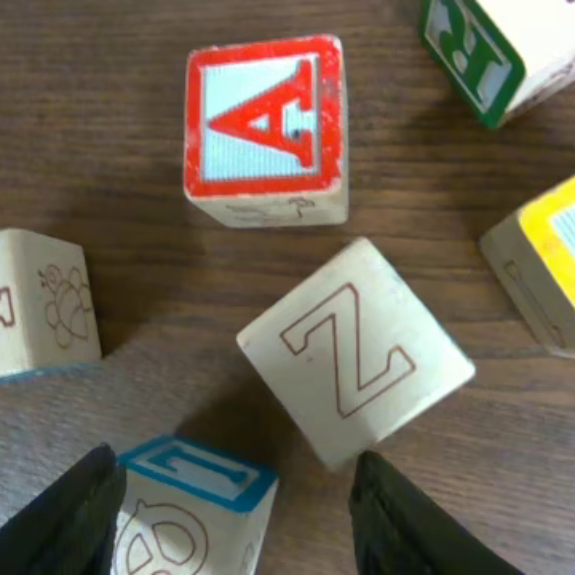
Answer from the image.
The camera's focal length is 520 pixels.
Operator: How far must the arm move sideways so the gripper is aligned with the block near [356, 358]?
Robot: 2.2 centimeters to the right.
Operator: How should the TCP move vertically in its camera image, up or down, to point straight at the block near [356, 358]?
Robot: Up.
